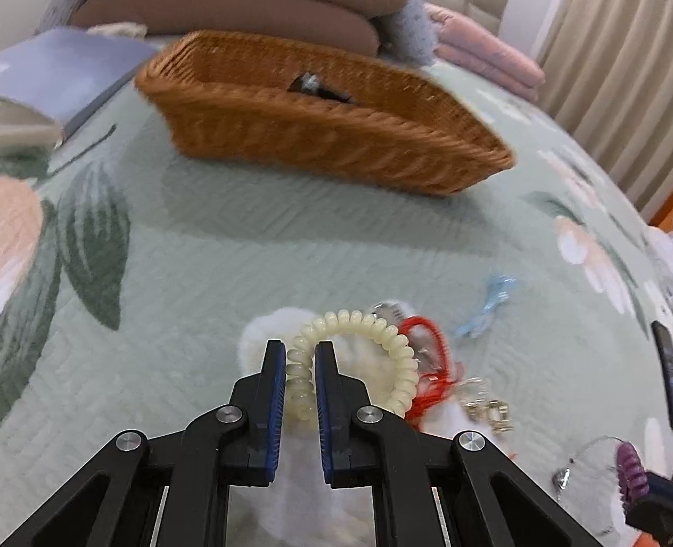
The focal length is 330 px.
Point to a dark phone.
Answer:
(670, 380)

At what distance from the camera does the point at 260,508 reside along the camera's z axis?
0.321ft

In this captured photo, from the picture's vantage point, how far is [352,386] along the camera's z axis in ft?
0.313

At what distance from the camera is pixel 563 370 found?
18.9 centimetres

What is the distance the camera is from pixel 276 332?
147mm

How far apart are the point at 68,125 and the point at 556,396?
1.359 ft

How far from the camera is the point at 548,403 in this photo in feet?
0.552

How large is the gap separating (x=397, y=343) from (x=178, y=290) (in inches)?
4.09

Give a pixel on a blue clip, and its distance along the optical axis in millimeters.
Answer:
(491, 305), 195 millimeters

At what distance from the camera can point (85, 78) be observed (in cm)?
21.0

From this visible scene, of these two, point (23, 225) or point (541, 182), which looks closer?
point (23, 225)

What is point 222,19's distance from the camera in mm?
423

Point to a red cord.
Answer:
(432, 359)

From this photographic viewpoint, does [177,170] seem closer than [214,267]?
No

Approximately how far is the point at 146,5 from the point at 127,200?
493 millimetres

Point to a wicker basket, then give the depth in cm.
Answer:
[416, 151], 20.7 cm

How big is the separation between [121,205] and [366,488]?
0.644ft

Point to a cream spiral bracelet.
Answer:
(390, 343)

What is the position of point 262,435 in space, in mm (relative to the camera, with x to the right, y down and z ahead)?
(-17, 40, 72)

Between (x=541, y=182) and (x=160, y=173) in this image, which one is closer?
(x=160, y=173)

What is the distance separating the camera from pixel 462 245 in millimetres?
234

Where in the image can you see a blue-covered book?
(43, 76)

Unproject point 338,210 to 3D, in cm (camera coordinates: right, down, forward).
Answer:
(0.2, -4.1, 21.4)
